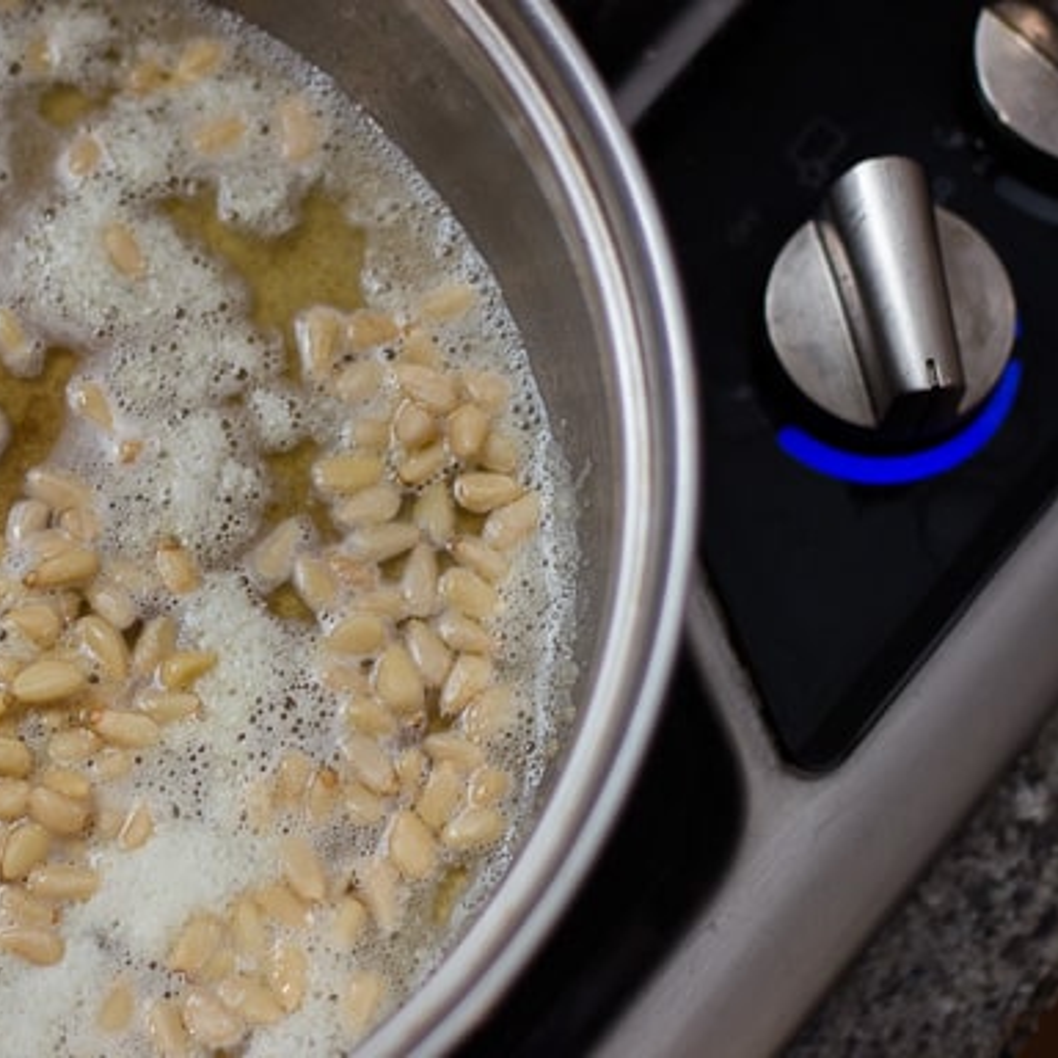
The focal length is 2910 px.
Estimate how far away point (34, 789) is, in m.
0.529
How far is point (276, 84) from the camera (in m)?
0.562
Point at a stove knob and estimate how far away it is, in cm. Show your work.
Position in the image: (891, 304)
Edges: (847, 174), (932, 431)
Span in pixels = √((932 - 847)² + (431 - 174)²) = 271 px
Real span ≈ 4.7 cm
Distance = focal length · real span / span in pixels = 2910 · 4.7 / 271 = 50.5 cm
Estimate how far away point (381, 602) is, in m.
0.539
